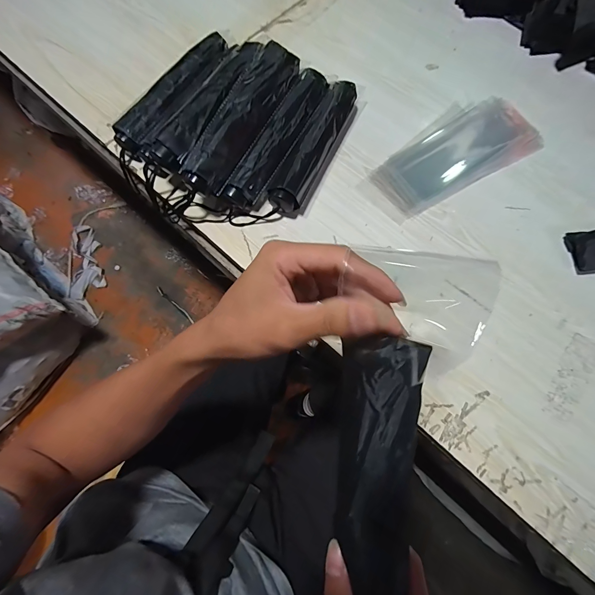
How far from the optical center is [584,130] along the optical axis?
50.2 centimetres

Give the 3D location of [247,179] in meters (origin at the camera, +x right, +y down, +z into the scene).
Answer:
(-0.071, -0.167, 0.427)

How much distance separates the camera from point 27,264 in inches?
45.14

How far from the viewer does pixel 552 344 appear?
409 mm

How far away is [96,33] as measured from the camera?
54.8cm

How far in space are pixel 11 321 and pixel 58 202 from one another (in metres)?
0.696

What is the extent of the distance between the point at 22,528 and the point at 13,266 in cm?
92.9

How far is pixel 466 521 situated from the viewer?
969 millimetres

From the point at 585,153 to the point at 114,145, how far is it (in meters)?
0.767

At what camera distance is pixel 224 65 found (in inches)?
17.28

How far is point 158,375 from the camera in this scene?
24.7cm

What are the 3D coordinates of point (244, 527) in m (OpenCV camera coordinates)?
(-0.066, 0.288, 0.378)

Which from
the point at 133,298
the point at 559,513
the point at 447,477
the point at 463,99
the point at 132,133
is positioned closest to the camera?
the point at 559,513

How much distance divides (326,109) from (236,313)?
0.399 metres

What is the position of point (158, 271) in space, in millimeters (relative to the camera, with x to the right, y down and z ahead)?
(-585, -108, 1265)

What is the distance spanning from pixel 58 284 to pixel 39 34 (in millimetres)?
909

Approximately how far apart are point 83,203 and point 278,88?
4.054 ft

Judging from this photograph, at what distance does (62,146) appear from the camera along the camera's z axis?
1.326 metres

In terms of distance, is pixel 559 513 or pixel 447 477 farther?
pixel 447 477

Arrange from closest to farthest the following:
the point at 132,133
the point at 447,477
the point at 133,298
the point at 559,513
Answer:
1. the point at 559,513
2. the point at 132,133
3. the point at 447,477
4. the point at 133,298

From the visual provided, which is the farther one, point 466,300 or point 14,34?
point 14,34

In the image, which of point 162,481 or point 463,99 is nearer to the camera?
point 162,481

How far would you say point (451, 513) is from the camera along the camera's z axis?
0.996 meters
